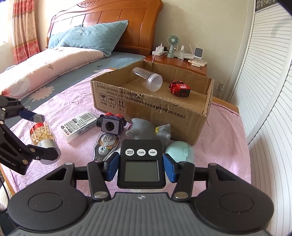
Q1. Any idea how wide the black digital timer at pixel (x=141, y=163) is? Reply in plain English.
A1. The real width of the black digital timer at pixel (x=141, y=163) is roughly 3.8 cm.

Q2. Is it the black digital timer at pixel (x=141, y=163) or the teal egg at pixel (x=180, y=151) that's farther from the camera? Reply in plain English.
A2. In this photo, of the black digital timer at pixel (x=141, y=163) and the teal egg at pixel (x=180, y=151), the more distant one is the teal egg.

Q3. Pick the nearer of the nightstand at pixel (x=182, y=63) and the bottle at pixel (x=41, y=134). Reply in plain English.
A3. Looking at the nightstand at pixel (x=182, y=63) and the bottle at pixel (x=41, y=134), what sits nearer the lens is the bottle.

